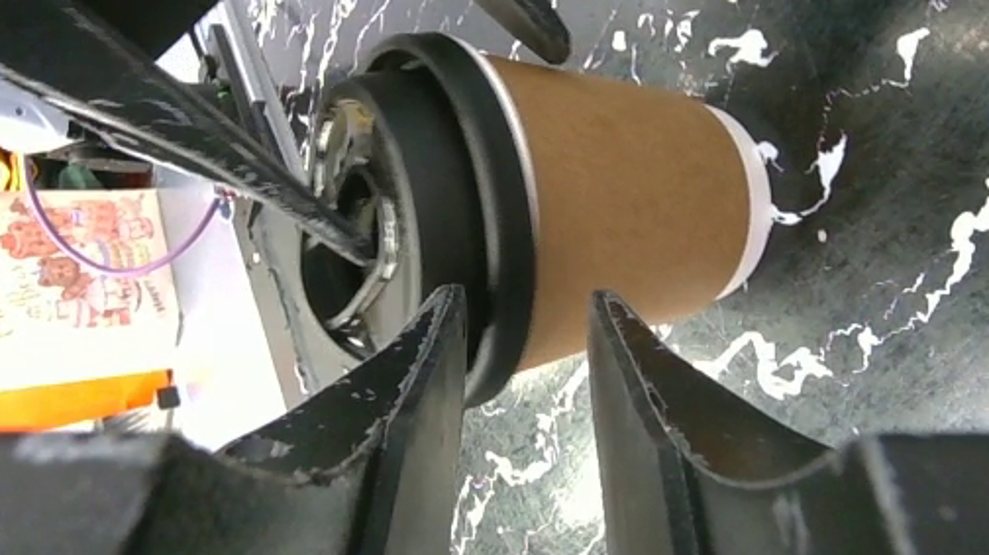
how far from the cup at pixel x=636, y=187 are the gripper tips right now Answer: 4.2 cm
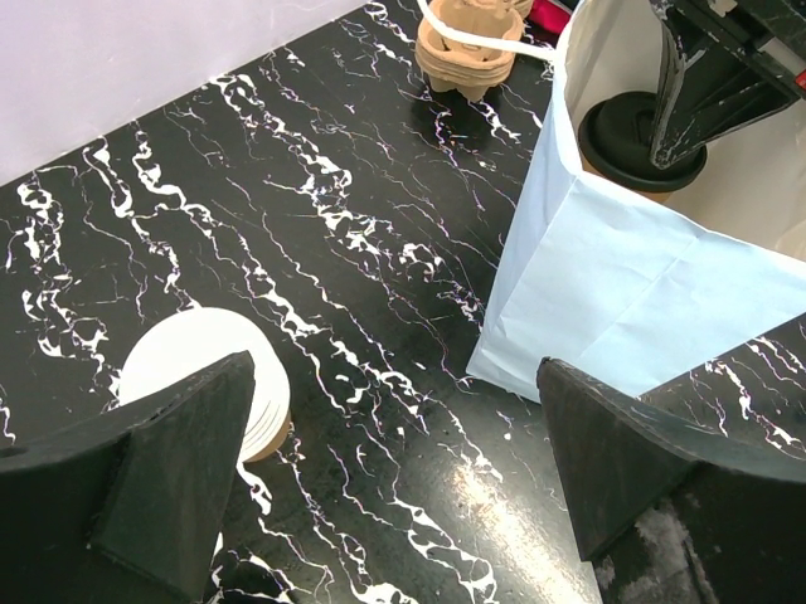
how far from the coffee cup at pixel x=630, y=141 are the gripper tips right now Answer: 27.0 cm
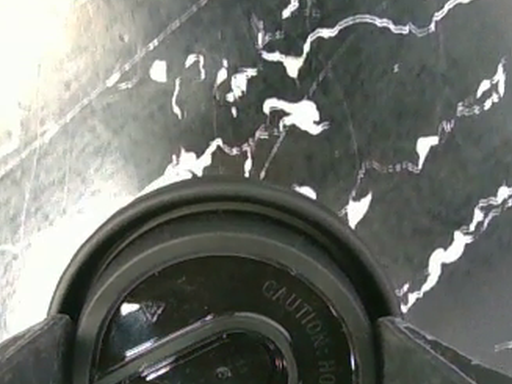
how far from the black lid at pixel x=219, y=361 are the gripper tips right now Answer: 0.8 cm
